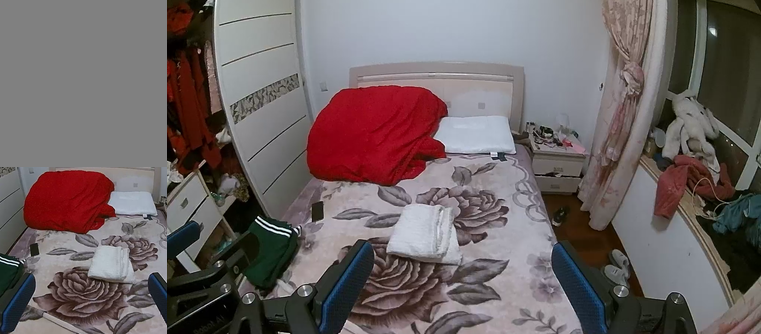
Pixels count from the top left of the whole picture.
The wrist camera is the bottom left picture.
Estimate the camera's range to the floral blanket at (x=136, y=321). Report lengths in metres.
It's 0.538 m away.

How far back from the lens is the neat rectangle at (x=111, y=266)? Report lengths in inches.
That's 30.9 in.

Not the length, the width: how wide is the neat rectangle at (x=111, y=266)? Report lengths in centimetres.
24.4 cm or so.

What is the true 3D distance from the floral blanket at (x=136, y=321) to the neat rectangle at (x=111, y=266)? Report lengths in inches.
It comes to 13.5 in.

